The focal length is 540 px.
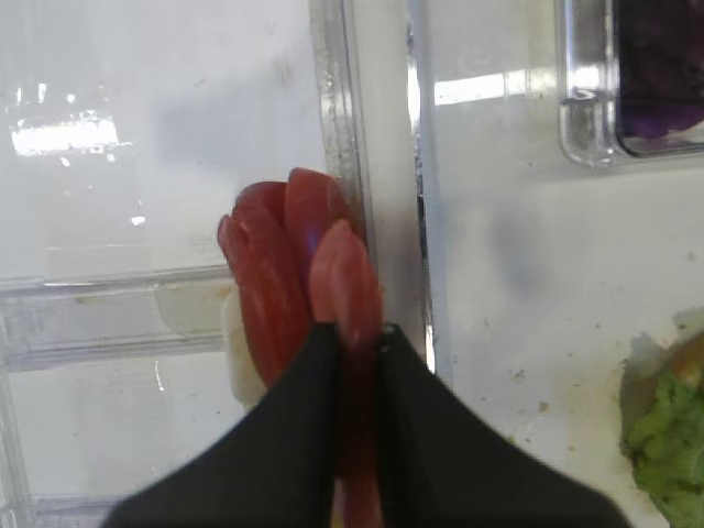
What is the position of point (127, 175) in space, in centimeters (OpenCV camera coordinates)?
(-9.5, -2.6, 22.8)

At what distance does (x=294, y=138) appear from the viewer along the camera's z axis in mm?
220

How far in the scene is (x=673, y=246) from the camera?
214 millimetres

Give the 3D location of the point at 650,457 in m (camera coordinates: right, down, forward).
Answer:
(0.115, 0.084, 0.209)

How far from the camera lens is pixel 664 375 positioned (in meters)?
0.202

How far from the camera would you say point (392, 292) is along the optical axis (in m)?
0.226

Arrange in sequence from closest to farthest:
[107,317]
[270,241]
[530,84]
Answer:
[270,241]
[530,84]
[107,317]

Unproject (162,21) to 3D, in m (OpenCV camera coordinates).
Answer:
(-0.077, -0.087, 0.218)

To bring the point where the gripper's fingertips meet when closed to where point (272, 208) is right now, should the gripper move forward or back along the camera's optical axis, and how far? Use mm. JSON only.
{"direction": "forward", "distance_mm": 58}

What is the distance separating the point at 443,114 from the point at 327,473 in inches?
6.27

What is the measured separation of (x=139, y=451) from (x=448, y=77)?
0.690 feet

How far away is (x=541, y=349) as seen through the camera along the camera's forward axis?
224 millimetres

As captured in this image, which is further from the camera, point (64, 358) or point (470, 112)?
point (64, 358)

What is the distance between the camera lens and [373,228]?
222 millimetres

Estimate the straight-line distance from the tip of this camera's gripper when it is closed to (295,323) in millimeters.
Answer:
54

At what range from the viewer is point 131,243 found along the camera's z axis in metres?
0.232

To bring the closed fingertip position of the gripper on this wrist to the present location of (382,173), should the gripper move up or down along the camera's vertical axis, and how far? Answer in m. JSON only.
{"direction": "up", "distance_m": 0.054}

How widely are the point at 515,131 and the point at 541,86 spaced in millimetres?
19

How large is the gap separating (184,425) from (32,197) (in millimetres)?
118

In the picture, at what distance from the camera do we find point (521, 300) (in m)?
0.222

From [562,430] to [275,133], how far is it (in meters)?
0.172

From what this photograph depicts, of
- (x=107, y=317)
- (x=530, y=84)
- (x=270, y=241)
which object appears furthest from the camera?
(x=107, y=317)

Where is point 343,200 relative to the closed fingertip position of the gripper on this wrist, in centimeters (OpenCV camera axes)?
(-0.5, -4.2, 8.2)

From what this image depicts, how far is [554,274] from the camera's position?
0.219 m

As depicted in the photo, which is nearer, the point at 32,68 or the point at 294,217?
the point at 294,217

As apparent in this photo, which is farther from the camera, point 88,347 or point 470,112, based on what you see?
point 88,347

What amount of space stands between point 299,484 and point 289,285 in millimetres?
113
